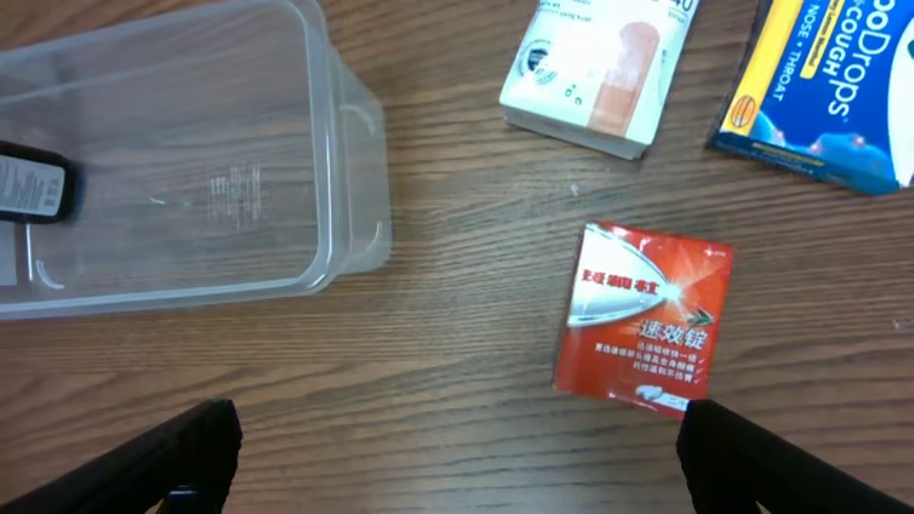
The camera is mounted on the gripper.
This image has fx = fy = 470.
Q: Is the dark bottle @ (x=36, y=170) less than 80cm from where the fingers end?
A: yes
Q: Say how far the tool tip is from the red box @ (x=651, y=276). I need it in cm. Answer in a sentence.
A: The red box @ (x=651, y=276) is located 16.4cm from the end effector's fingertips.
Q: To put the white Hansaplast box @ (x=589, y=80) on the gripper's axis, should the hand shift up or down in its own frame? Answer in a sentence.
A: In the gripper's frame, pointing straight at the white Hansaplast box @ (x=589, y=80) requires the gripper to move up.
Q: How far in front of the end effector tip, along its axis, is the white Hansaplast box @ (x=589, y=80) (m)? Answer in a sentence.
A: The white Hansaplast box @ (x=589, y=80) lies ahead of the gripper tips, along the gripper axis, by 0.171m.
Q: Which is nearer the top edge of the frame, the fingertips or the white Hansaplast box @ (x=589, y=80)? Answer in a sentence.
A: The white Hansaplast box @ (x=589, y=80) is closer to the top edge than the fingertips.
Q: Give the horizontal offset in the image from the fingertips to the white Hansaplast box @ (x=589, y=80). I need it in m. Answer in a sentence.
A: The left/right displacement of the white Hansaplast box @ (x=589, y=80) relative to the tool tip is 0.066m right.
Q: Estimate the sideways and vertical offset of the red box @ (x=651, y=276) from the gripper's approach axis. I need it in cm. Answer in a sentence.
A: To line the gripper up with the red box @ (x=651, y=276) in its own frame, it should move 9.6cm right and 3.2cm down.
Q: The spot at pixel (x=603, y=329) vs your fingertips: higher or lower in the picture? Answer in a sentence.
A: In the picture, the spot at pixel (x=603, y=329) appears higher than the fingertips.
